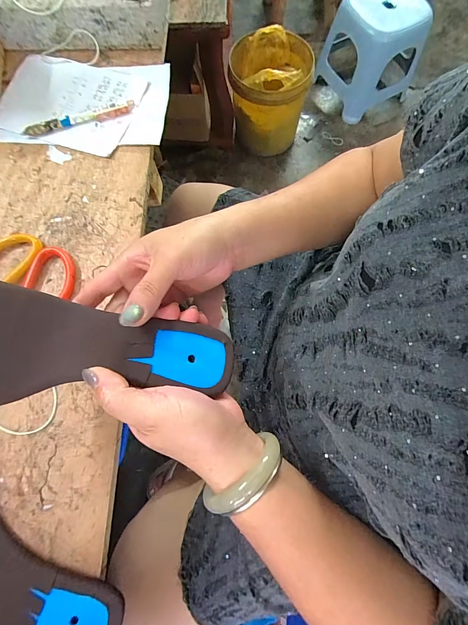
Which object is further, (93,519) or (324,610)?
(93,519)

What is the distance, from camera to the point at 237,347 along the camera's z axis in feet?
1.591

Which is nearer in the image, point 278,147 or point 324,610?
point 324,610

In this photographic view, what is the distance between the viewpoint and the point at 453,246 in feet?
0.567

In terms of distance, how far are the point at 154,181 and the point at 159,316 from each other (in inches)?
10.66

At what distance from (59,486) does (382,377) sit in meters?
0.296

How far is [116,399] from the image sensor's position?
0.679 feet

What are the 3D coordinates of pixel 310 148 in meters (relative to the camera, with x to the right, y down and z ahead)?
(0.305, -0.652, 1.224)

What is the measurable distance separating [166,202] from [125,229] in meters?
0.252

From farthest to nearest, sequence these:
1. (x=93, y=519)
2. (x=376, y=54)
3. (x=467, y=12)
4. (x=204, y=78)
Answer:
(x=467, y=12)
(x=376, y=54)
(x=204, y=78)
(x=93, y=519)

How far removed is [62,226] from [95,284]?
152 mm

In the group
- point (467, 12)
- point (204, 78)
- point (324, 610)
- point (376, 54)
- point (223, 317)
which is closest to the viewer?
point (324, 610)

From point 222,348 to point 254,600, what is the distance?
0.335 meters

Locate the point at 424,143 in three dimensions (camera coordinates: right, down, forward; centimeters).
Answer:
(15.3, -13.6, 24.5)

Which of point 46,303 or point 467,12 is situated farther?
point 467,12

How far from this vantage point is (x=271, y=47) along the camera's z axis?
1.032 m

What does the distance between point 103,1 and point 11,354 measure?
1.465 ft

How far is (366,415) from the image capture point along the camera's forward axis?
0.201 m

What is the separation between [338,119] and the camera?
4.090ft

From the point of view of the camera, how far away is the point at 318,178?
12.66 inches

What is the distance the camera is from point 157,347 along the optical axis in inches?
9.63

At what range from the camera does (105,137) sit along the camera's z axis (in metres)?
0.391

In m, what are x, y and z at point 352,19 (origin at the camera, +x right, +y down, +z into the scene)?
(0.405, -1.003, 1.037)
